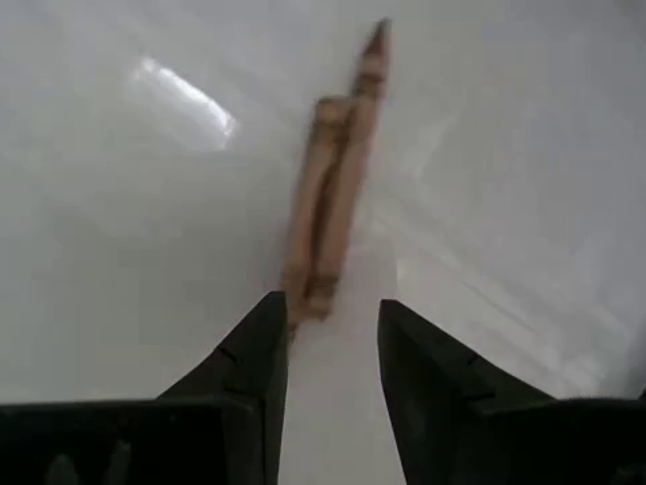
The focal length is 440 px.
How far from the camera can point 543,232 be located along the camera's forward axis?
15.0cm

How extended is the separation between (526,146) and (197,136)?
0.351 feet

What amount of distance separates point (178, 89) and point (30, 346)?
9.1 centimetres

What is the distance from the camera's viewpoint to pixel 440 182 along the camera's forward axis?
143 mm

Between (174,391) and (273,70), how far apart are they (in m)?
0.106

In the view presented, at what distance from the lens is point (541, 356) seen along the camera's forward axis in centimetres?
15.6

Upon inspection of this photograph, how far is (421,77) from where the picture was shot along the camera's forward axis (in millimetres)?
140

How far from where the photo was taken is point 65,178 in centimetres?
12.4

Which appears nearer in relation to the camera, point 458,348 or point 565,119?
point 458,348

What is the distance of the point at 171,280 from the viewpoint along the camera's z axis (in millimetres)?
133

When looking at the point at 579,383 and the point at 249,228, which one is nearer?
the point at 249,228

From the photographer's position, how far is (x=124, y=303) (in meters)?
0.131

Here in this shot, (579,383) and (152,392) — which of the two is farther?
(579,383)

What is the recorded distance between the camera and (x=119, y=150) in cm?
12.7

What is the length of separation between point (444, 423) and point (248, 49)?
0.117m

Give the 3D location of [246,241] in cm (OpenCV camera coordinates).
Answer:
(-2.5, 0.0, 13.7)

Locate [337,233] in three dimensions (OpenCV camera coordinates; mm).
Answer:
(4, -3, 128)

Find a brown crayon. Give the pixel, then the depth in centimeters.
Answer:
(334, 200), 12.8 centimeters
